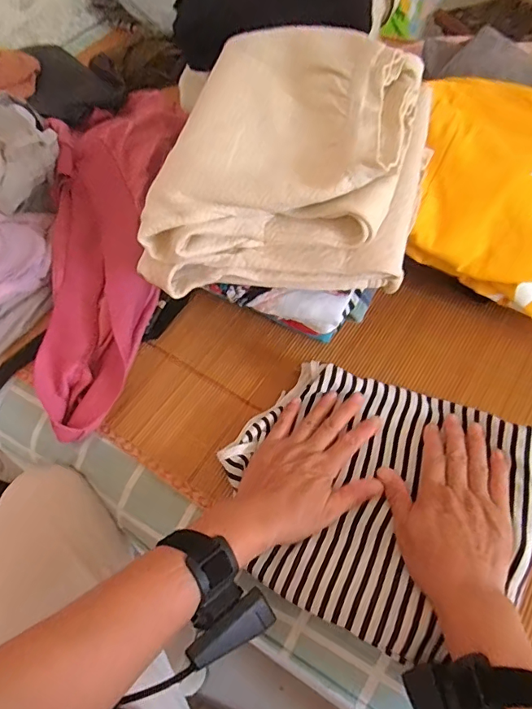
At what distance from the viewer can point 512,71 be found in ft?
1.808

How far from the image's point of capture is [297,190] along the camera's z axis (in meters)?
0.401

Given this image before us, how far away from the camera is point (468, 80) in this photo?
20.47 inches

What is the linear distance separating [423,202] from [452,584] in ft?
1.139

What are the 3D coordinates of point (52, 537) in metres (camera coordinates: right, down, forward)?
(-0.219, 0.187, 0.481)

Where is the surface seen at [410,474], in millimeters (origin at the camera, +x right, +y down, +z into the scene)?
(133, 111, 434)

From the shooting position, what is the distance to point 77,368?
522mm

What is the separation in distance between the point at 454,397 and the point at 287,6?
0.515 meters

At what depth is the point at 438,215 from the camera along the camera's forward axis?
0.471 meters

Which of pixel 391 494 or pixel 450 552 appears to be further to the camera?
pixel 391 494

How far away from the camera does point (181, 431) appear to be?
499 millimetres

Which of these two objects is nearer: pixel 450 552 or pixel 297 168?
pixel 450 552

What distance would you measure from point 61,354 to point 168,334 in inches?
4.85

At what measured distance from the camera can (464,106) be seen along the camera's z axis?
504mm

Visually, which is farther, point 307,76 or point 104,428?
point 104,428

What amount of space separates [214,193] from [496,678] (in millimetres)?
409

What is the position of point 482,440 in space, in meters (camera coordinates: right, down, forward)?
(0.198, 0.078, 0.429)

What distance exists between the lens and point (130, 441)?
0.496 metres

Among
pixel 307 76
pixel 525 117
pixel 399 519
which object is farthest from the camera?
pixel 525 117

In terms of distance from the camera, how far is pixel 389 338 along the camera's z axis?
53.4 cm

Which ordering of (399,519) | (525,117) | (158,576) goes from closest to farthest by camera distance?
(158,576)
(399,519)
(525,117)

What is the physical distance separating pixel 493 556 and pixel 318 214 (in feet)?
1.032

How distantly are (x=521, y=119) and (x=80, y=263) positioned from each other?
531 mm
